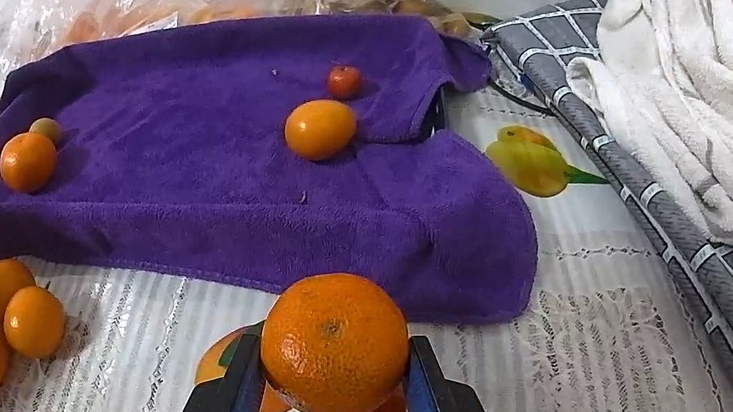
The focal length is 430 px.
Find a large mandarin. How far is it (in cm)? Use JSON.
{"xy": [333, 346], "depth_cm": 10.1}
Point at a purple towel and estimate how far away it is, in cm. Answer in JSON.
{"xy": [215, 184], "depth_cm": 22.2}
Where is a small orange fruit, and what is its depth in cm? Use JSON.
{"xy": [319, 129], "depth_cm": 21.0}
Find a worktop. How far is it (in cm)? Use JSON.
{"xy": [567, 377], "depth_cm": 14.3}
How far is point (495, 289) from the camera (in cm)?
15.8
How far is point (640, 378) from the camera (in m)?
0.136
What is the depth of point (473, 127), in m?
0.245
